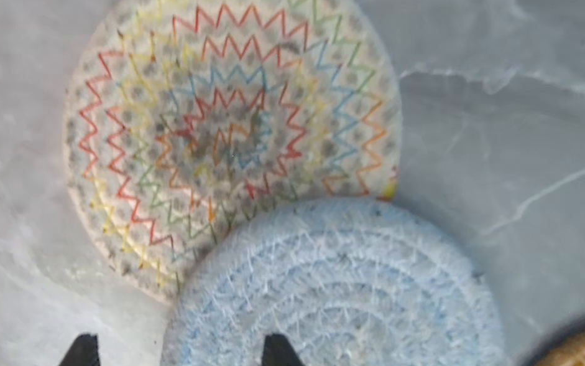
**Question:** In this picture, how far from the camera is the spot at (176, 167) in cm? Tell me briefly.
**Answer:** Depth: 13.0 cm.

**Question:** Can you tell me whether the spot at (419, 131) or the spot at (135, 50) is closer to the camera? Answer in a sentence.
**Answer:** The spot at (135, 50) is in front.

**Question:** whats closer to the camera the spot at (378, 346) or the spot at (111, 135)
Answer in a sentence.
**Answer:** Pretty sure it's the spot at (111, 135).

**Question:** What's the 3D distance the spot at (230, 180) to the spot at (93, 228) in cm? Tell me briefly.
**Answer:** Roughly 4.7 cm.

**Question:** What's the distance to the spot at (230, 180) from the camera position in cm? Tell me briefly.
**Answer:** 13.4 cm from the camera.

